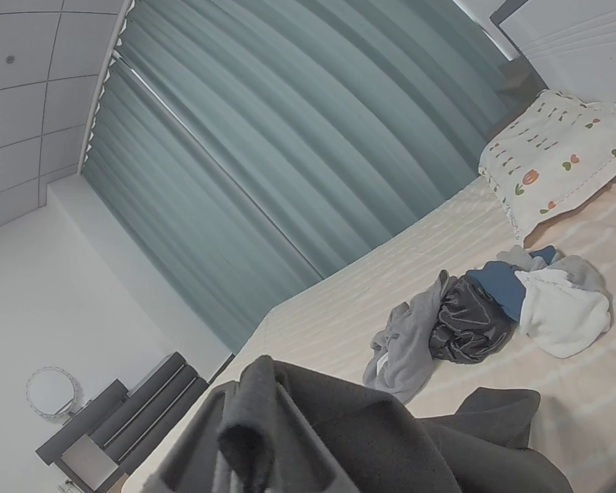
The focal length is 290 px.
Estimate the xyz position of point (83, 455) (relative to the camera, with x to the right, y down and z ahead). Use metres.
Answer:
(-1.819, 1.889, 1.672)

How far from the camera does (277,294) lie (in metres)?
2.395

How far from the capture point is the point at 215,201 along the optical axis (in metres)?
2.162

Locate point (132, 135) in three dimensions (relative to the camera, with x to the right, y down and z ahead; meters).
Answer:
(-1.533, -1.004, 2.145)

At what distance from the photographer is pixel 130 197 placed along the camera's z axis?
2540 mm

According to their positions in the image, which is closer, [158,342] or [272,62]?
[272,62]

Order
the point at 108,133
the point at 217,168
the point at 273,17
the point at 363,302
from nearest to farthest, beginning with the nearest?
the point at 363,302 → the point at 273,17 → the point at 217,168 → the point at 108,133

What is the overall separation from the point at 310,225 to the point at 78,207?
2.602 metres

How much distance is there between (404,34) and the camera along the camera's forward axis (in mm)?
1258

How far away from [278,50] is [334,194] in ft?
3.063

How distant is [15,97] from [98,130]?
3.296 feet

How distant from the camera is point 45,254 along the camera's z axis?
2307mm

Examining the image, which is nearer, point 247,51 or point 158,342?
point 247,51

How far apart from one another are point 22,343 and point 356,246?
10.305ft

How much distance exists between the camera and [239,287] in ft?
8.288

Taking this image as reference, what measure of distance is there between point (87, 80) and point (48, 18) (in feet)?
2.593

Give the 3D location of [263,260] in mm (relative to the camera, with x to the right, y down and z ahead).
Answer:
(-347, 117, 2277)

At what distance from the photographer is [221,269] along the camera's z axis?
8.218ft

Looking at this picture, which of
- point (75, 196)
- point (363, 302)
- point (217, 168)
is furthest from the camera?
point (75, 196)

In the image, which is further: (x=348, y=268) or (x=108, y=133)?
(x=108, y=133)

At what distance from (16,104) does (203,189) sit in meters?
1.718

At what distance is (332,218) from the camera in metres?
1.892

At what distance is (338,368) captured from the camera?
2.748 ft
